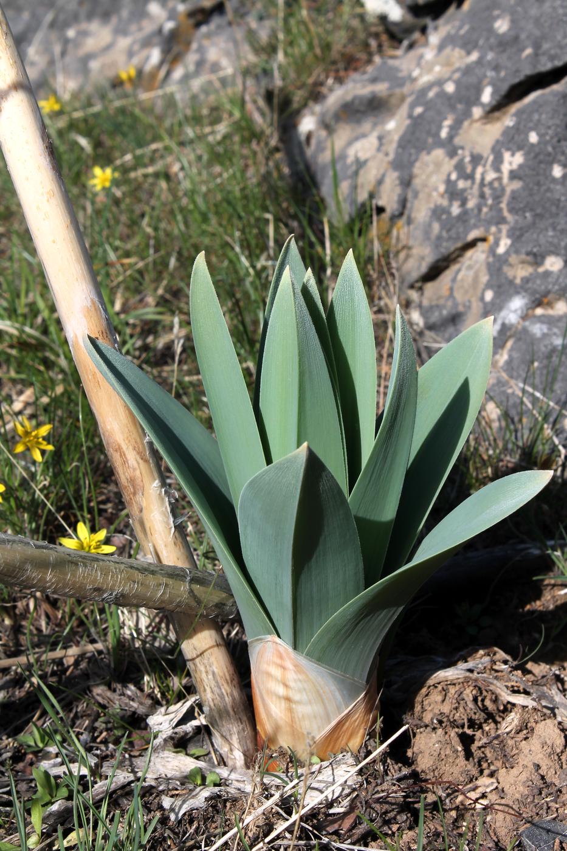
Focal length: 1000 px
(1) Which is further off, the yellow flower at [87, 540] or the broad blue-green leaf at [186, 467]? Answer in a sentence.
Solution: Comparing the yellow flower at [87, 540] with the broad blue-green leaf at [186, 467], the object at greater depth is the yellow flower.
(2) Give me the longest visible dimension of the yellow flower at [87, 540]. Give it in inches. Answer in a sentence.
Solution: In real life, the yellow flower at [87, 540] is about 1.3 inches long.
